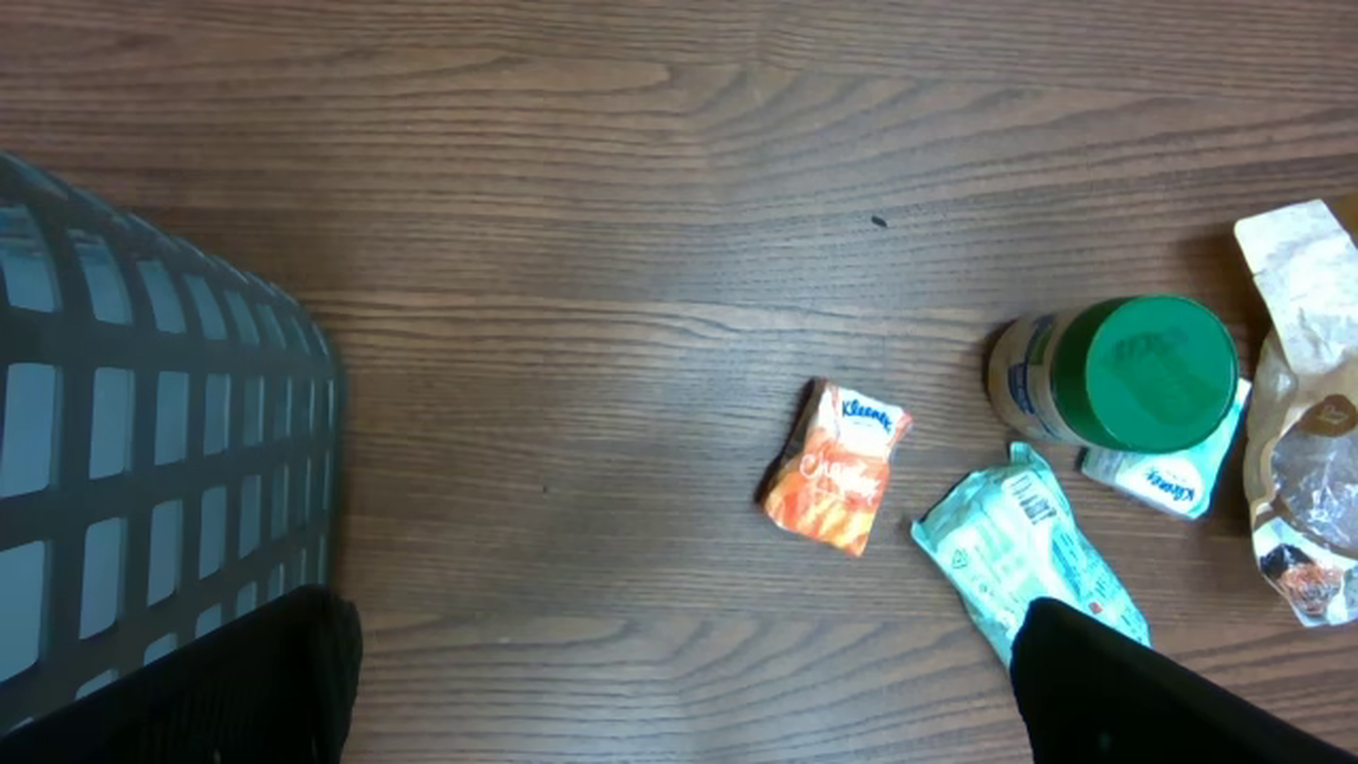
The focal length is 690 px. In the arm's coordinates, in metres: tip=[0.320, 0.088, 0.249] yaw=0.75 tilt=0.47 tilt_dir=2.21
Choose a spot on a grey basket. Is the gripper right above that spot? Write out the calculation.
Grey basket: pixel (172, 378)
Where the gripper would land: (652, 457)
Offset right in the picture ≈ -0.138 m
Offset up in the picture ≈ 0.035 m
Picture right, in the arm's axes = (cos(yaw), sin(yaw)) = (cos(0.75), sin(0.75)) = (0.732, 0.682)
Picture up, in the arm's axes = (-sin(yaw), cos(yaw)) = (-0.682, 0.732)
Move = offset right × picture right + offset up × picture up = -0.138 × (0.732, 0.682) + 0.035 × (-0.682, 0.732) = (-0.125, -0.068) m
Goal = tip + move = (0.320, 0.088) + (-0.125, -0.068) = (0.195, 0.020) m
Length of the move = √((-0.125)² + (-0.068)²) = 0.142 m
Lined up (within 0.02 m)? 0.142 ≥ 0.02, so no
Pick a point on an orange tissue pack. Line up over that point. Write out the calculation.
Orange tissue pack: pixel (828, 487)
Where the gripper would land: (652, 457)
Offset right in the picture ≈ 0.084 m
Offset up in the picture ≈ -0.011 m
Picture right, in the arm's axes = (cos(yaw), sin(yaw)) = (cos(0.75), sin(0.75)) = (0.732, 0.682)
Picture up, in the arm's axes = (-sin(yaw), cos(yaw)) = (-0.682, 0.732)
Move = offset right × picture right + offset up × picture up = 0.084 × (0.732, 0.682) + (-0.011) × (-0.682, 0.732) = (0.069, 0.049) m
Goal = tip + move = (0.320, 0.088) + (0.069, 0.049) = (0.389, 0.137) m
Length of the move = √(0.069² + 0.049²) = 0.085 m
Lined up before moving (within 0.02 m)? 0.085 ≥ 0.02, so no
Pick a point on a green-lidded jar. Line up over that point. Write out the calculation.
Green-lidded jar: pixel (1115, 372)
Where the gripper would land: (652, 457)
Offset right in the picture ≈ 0.187 m
Offset up in the picture ≈ 0.042 m
Picture right, in the arm's axes = (cos(yaw), sin(yaw)) = (cos(0.75), sin(0.75)) = (0.732, 0.682)
Picture up, in the arm's axes = (-sin(yaw), cos(yaw)) = (-0.682, 0.732)
Move = offset right × picture right + offset up × picture up = 0.187 × (0.732, 0.682) + 0.042 × (-0.682, 0.732) = (0.108, 0.158) m
Goal = tip + move = (0.320, 0.088) + (0.108, 0.158) = (0.428, 0.246) m
Length of the move = √(0.108² + 0.158²) = 0.191 m
Lined up before moving (within 0.02 m)? 0.191 ≥ 0.02, so no
